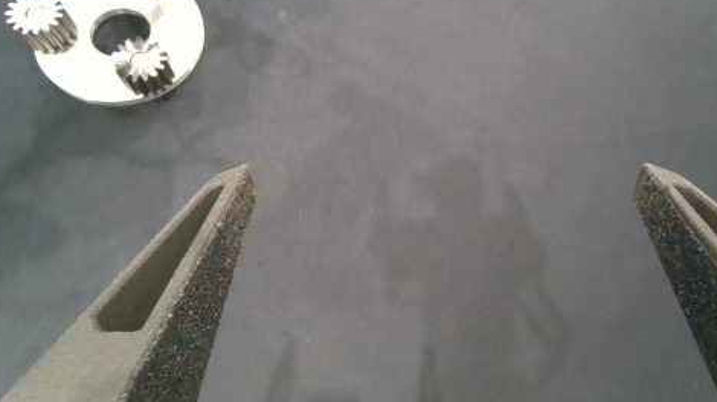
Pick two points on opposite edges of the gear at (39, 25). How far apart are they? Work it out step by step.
Real size ~ 4.0 cm
Edges: (26, 39), (61, 3)
Size in the image = sqrt((61 - 26)**2 + (39 - 3)**2) = 50 px
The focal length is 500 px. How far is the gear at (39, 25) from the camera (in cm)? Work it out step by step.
Depth = focal length * real size / size in the image = 500 * 4.0 / 50 = 40.0 cm
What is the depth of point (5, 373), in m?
0.347
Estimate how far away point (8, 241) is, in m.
0.374
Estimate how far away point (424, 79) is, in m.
0.467
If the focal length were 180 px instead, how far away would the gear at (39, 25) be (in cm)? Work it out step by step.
Depth = focal length * real size / size in the image = 180 * 4.0 / 50 = 14.4 cm
